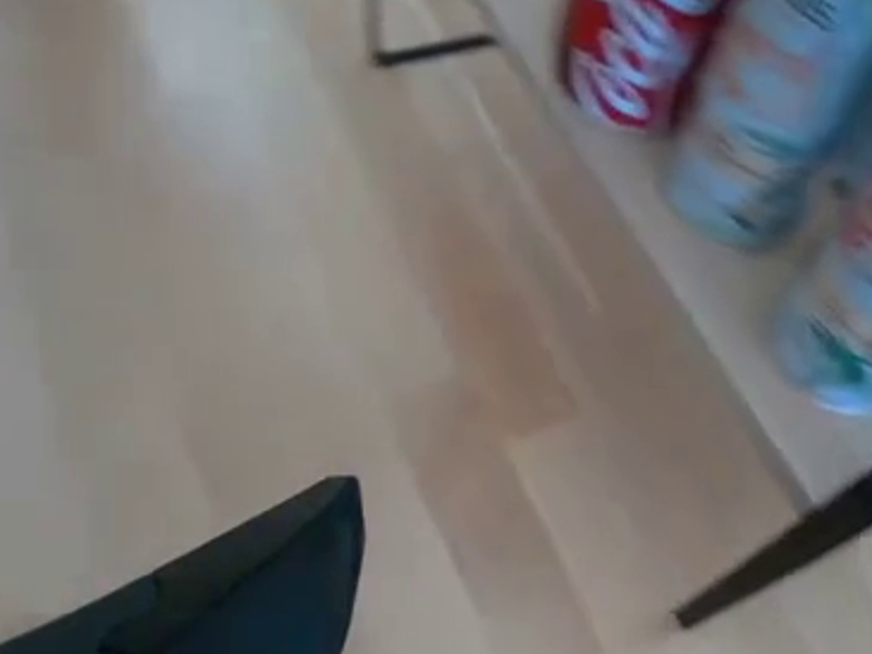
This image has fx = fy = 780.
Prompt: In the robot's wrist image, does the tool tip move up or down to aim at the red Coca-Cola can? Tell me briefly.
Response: Head up to aim at the red Coca-Cola can.

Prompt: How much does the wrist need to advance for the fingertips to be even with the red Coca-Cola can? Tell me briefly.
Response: Around 19.6 centimeters forward.

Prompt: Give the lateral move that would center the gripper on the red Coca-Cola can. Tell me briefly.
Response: For the red Coca-Cola can: 2.0 centimeters right.

